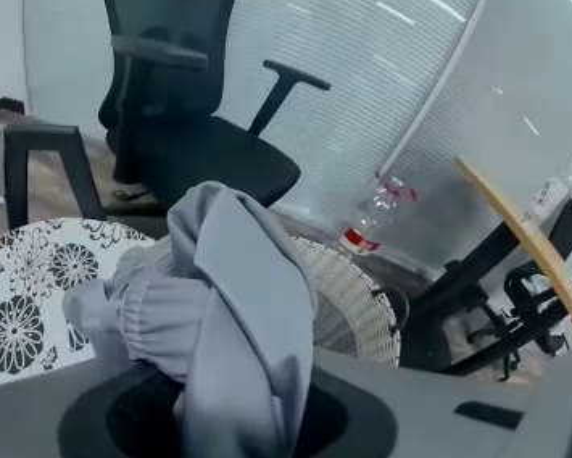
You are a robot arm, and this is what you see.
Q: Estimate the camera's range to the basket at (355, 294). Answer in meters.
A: ~0.689 meters
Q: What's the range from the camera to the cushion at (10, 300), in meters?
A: ~0.182 meters
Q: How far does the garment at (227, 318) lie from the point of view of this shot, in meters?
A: ~0.080 meters
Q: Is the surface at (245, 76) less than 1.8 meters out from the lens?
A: yes
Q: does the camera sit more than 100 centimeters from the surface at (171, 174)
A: no
